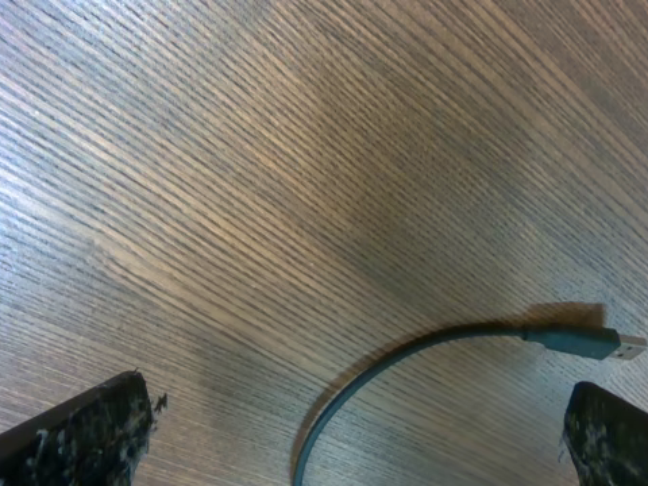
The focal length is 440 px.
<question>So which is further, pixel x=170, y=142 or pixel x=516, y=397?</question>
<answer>pixel x=516, y=397</answer>
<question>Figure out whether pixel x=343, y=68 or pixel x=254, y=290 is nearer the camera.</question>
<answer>pixel x=343, y=68</answer>
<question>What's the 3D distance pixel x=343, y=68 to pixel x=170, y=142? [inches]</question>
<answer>2.1</answer>
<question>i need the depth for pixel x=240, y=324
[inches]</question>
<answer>6.2</answer>
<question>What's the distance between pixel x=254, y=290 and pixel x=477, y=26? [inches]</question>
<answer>4.3</answer>
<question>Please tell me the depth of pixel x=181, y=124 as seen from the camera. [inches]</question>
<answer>5.1</answer>
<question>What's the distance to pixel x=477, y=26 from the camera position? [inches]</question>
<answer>4.9</answer>
